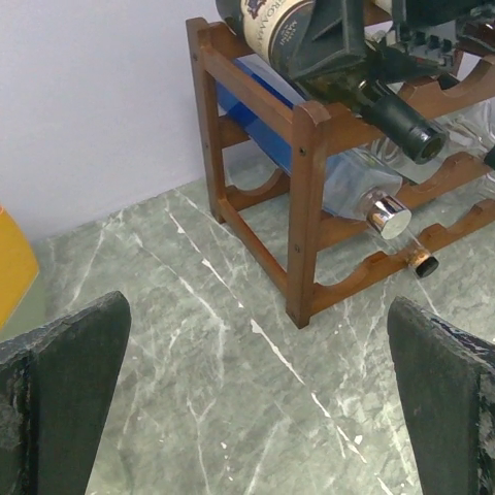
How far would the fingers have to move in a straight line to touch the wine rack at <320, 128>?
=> Roughly 21.0 cm
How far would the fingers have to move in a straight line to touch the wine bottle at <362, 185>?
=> Roughly 26.7 cm
